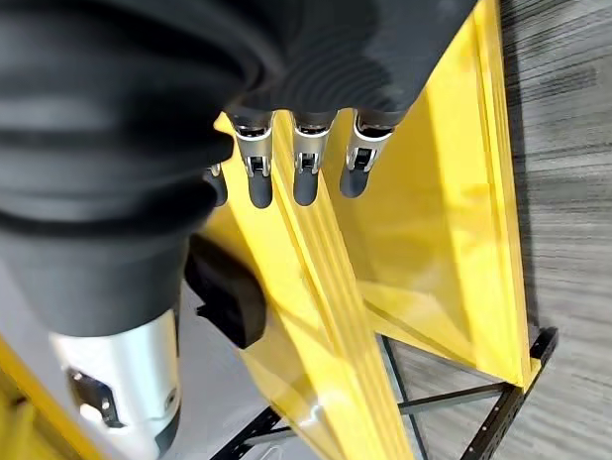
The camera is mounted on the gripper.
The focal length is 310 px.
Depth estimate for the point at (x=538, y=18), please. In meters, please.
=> 0.524 meters
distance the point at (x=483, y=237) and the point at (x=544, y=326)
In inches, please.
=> 16.2 inches
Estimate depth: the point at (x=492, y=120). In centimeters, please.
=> 45.6 centimeters
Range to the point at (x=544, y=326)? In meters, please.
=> 0.764 meters
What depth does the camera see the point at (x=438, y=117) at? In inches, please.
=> 19.8 inches
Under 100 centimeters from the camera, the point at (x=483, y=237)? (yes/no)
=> Yes
